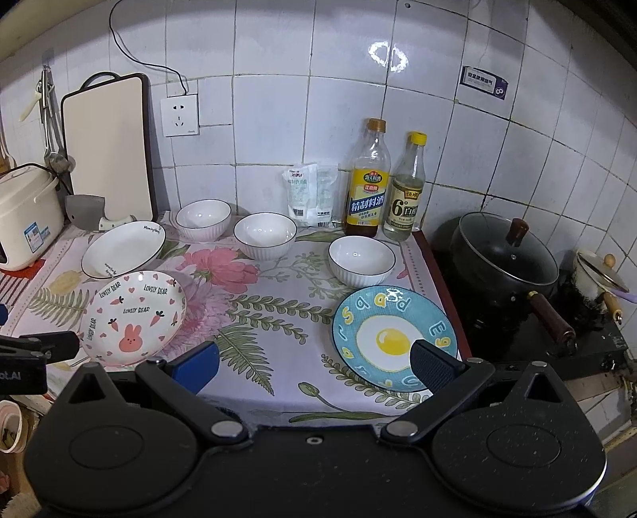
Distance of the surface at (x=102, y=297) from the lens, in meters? 0.432 m
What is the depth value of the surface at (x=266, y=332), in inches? 17.6 in
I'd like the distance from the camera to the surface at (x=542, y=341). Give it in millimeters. 578 mm
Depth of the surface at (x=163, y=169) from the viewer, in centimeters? 61.3 cm
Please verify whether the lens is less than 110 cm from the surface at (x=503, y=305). yes
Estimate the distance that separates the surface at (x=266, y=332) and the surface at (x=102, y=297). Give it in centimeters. 31.2 cm
